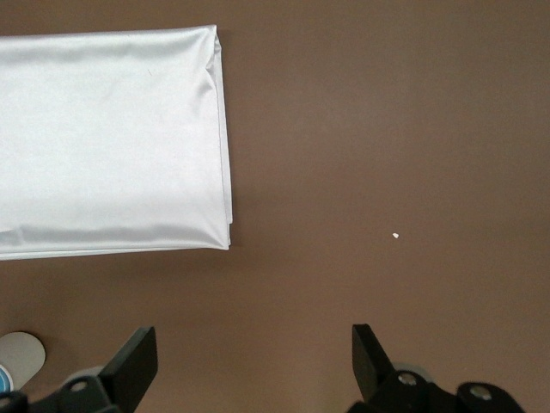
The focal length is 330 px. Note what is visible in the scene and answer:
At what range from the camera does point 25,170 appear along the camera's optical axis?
0.541 meters

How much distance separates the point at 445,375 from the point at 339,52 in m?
0.600

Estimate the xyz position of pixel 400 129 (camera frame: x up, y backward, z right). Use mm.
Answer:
(127, -538, 201)

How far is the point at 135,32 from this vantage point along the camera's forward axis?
0.506 metres

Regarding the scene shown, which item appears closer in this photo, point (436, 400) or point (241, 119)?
point (436, 400)

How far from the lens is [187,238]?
0.553m

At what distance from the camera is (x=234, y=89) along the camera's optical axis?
0.527 metres

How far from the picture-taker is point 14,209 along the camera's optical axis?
550 millimetres

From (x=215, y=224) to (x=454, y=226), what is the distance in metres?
0.404

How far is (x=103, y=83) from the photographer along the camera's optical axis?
0.518 meters

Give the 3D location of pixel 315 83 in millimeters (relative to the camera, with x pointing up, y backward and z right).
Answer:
(196, -526, 61)

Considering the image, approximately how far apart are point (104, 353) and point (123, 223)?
251 millimetres

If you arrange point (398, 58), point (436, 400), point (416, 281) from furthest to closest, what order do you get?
1. point (416, 281)
2. point (398, 58)
3. point (436, 400)

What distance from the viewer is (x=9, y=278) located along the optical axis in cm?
57.7

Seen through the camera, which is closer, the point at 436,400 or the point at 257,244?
the point at 436,400

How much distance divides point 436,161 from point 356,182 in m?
0.136

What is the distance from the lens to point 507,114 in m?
0.534

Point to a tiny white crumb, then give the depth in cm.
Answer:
(394, 235), 56.6 cm
